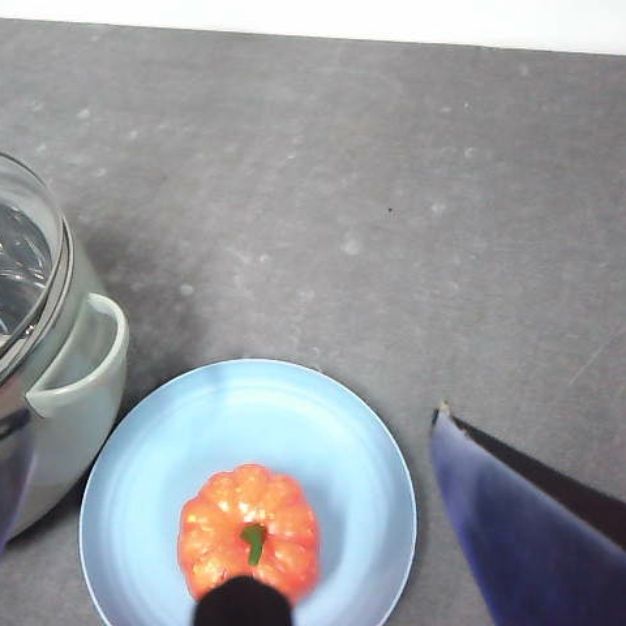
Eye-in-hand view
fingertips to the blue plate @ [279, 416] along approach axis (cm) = 23.4
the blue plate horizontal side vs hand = right
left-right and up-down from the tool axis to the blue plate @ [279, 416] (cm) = right: 3.2 / down: 14.1
